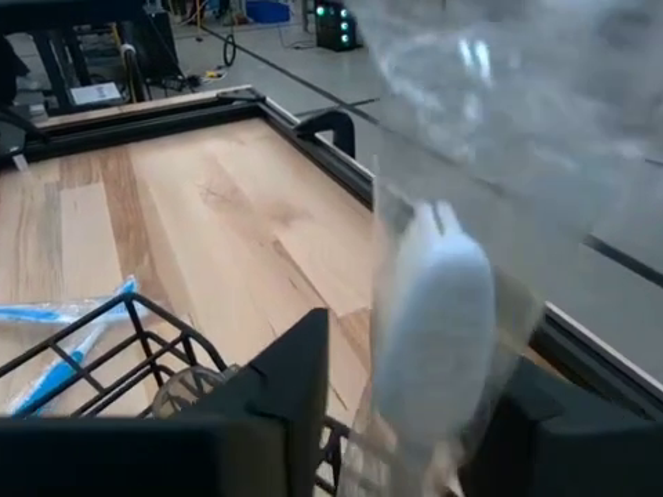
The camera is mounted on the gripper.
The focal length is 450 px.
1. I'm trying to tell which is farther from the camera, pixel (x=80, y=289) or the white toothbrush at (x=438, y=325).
pixel (x=80, y=289)
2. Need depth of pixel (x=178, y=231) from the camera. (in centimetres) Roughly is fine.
42 cm
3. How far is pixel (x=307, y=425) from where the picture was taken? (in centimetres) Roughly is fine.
7 cm
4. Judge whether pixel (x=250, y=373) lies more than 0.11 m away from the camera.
no
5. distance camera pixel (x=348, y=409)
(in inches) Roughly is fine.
10 in
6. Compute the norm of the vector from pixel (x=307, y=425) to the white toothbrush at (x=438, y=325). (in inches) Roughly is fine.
1 in
